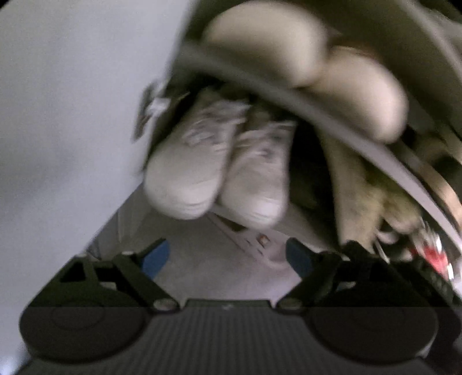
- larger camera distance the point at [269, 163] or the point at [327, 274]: The point at [269, 163].
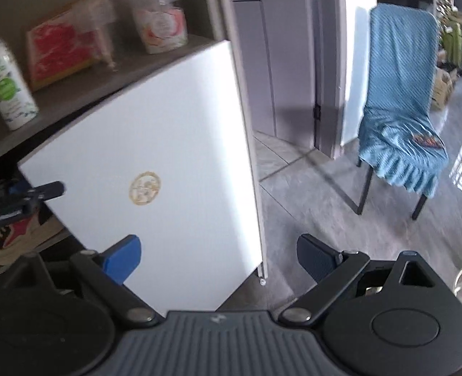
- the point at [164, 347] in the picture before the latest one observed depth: 42 mm.
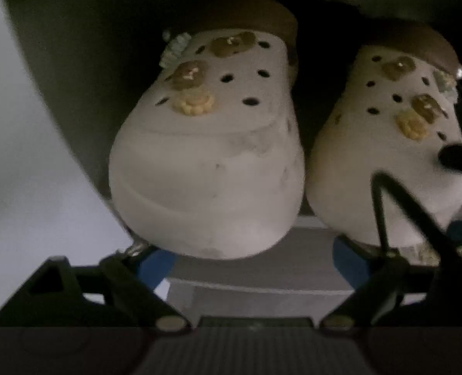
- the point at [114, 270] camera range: 91 mm.
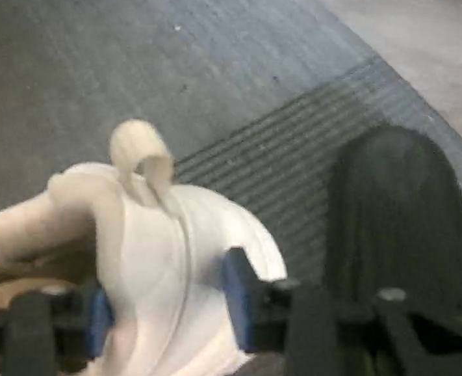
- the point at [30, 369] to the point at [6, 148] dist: 365 mm.
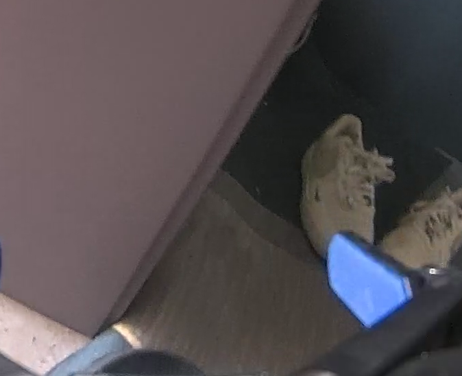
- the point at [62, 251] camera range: 350 mm.
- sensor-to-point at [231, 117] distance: 275 mm.
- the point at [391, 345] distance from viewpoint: 77 mm.
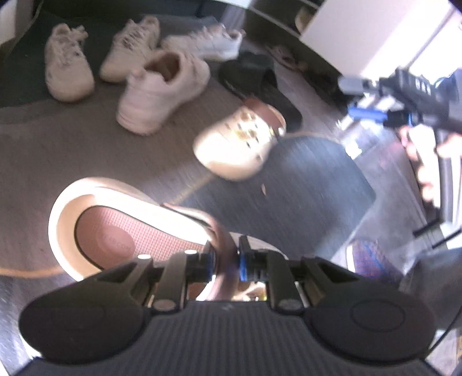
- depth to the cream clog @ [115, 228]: 151 mm.
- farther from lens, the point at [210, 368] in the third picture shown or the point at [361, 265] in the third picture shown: The point at [361, 265] in the third picture shown.
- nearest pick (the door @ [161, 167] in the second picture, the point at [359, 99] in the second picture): The door @ [161, 167] in the second picture.
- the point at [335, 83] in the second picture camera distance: 1241 mm.
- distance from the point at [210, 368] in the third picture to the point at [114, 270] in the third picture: 57 mm.
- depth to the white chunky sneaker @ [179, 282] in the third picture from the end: 136 mm.
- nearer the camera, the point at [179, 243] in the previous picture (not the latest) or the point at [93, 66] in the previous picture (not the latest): The point at [93, 66] in the previous picture (not the latest).
